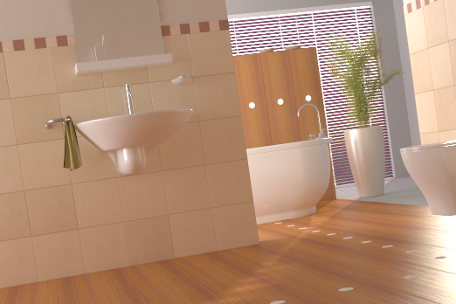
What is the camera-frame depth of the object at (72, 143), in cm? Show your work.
Edges: (69, 116), (69, 169)
Real size across the view ≈ 29.7 cm
Size in pixels = 169 − 116 = 53 px
Focal length ≈ 770 px
Depth = focal length × real size / size in pixels = 770 × 29.7 / 53 = 431.5 cm
